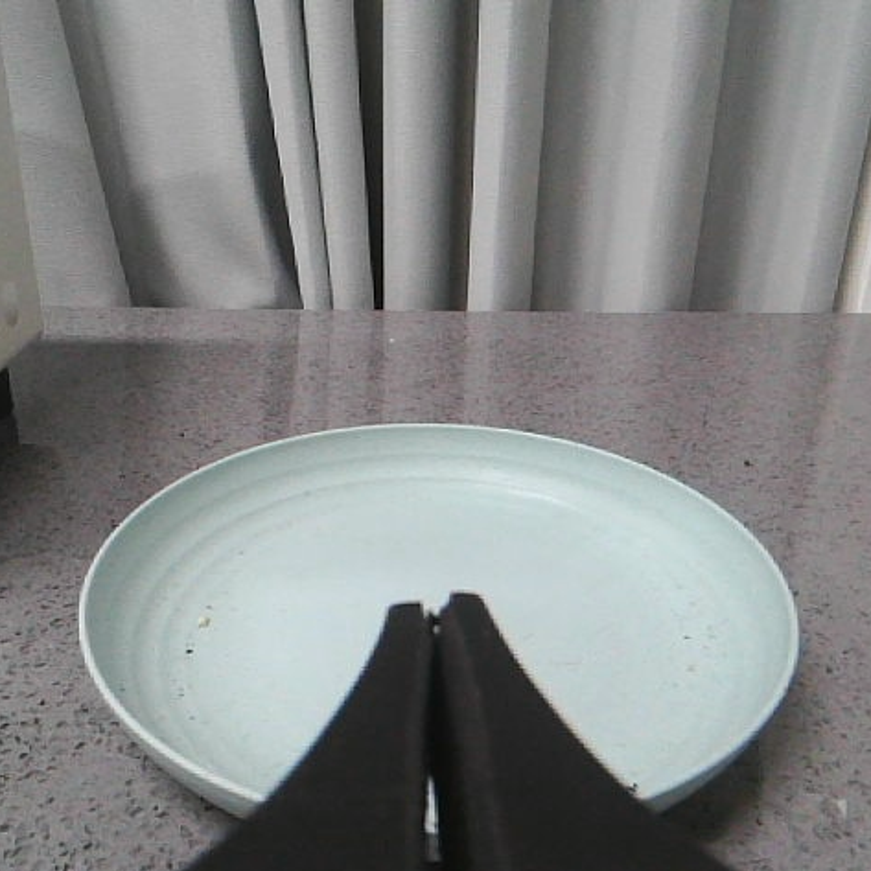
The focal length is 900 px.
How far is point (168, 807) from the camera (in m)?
0.218
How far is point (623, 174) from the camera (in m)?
0.609
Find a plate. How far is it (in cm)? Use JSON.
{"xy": [236, 599], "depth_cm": 28.8}
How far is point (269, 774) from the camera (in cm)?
22.3
